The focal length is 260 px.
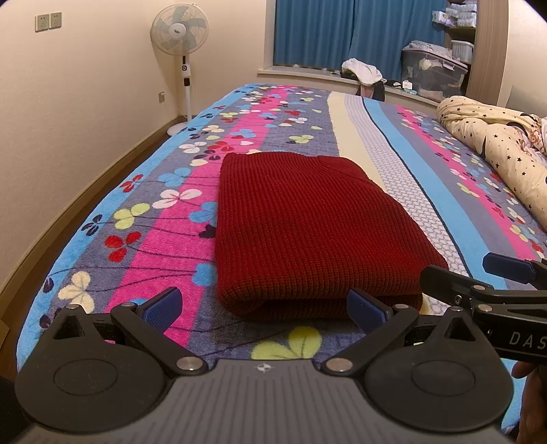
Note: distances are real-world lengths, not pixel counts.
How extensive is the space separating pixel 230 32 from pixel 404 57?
1.714 metres

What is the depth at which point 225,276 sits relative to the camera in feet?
0.752

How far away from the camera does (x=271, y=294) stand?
216mm

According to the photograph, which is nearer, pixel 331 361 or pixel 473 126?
pixel 331 361

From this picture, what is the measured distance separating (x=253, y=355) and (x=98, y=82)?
1.587 meters

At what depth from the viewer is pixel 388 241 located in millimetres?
256

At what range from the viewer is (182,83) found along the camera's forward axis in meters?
1.800

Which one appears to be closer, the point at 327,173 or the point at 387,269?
the point at 387,269

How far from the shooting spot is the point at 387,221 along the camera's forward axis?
27.3cm

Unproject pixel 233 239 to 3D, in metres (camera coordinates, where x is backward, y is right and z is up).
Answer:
(-0.258, -0.033, -0.011)

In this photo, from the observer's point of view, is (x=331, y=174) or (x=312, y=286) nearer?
(x=312, y=286)

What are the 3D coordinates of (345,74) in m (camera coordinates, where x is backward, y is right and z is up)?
(-1.829, 0.677, 1.328)

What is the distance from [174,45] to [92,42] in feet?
2.341

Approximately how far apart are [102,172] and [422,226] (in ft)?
5.291

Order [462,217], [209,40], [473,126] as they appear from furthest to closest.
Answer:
[209,40] → [473,126] → [462,217]

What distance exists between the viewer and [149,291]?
0.275m

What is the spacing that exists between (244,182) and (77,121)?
1.283m

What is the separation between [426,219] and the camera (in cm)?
42.1

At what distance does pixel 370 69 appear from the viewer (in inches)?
67.37

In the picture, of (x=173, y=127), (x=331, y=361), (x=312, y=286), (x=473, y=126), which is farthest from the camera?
(x=173, y=127)

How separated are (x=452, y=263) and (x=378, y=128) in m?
0.720

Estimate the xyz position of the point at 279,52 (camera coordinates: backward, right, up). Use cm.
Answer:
(-219.3, 13.6, 182.9)

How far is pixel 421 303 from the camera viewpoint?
243 millimetres
